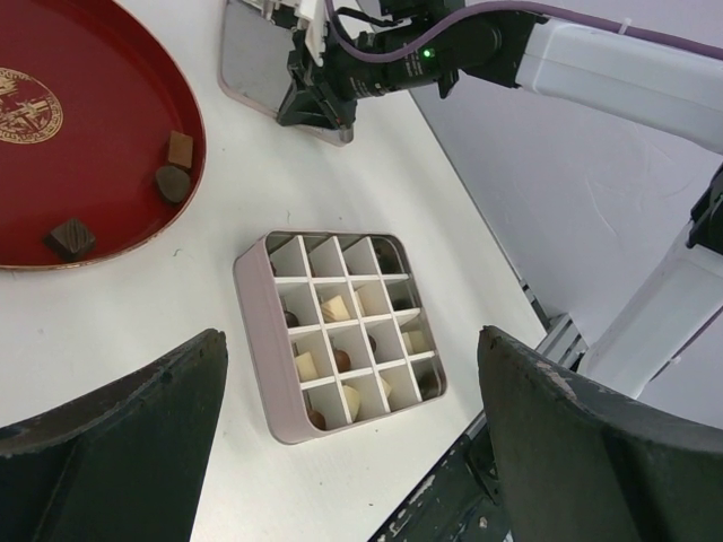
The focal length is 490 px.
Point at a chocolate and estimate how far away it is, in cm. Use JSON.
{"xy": [71, 239], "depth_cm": 35.9}
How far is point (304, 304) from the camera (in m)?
0.445
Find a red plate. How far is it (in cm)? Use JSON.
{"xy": [34, 87], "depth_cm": 40.2}
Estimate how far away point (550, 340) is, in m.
0.780
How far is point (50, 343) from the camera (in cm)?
34.0
